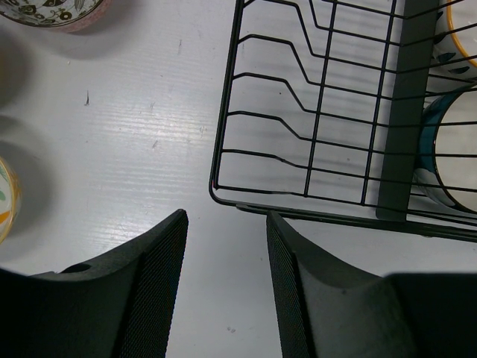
Question: fingers to the patterned bowl at (x=30, y=15) how far
Report lengths in mm. Number only.
Answer: 268

